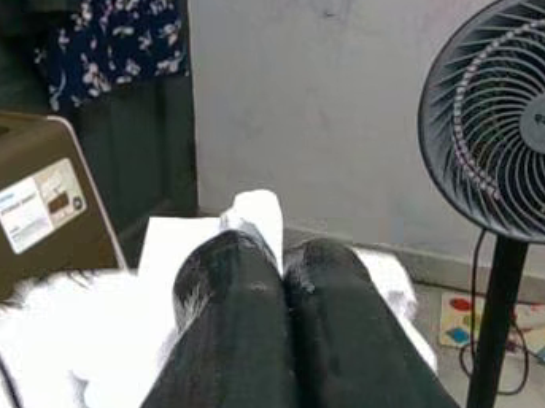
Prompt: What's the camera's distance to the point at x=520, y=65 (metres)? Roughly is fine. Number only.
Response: 0.65

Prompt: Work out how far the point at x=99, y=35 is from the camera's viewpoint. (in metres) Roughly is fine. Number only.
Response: 1.17

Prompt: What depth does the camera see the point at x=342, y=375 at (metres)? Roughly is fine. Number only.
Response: 0.06

